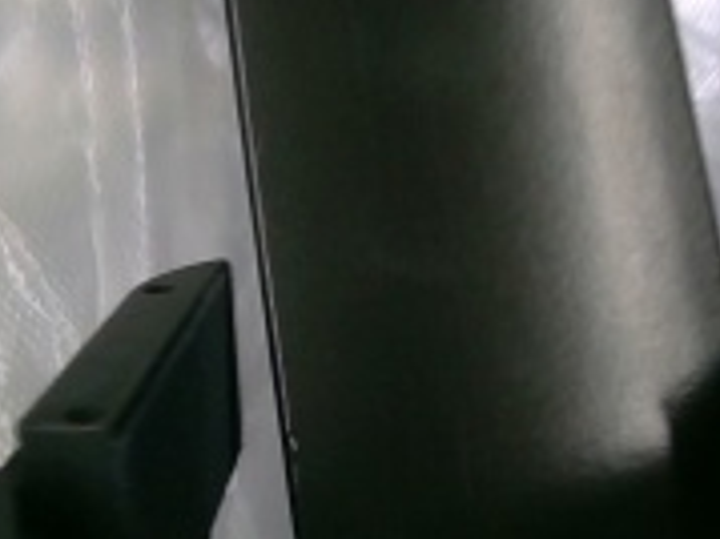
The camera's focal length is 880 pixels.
**Work out how far the long black box seen at (472, 138) is from the camera's viewpoint.
(A) 19.4 cm
(B) 9.2 cm**
B

**Estimate the distance that separates the spot at (335, 102) and the long black box seen at (472, 138).
(A) 1.5 cm
(B) 3.1 cm**
A

**Is the spot at (118, 488) at a shallower depth than the spot at (203, 146)?
(A) No
(B) Yes**
B

**In this picture, how far from the camera is the spot at (315, 114)?
(A) 9.4 cm
(B) 5.9 cm**
A

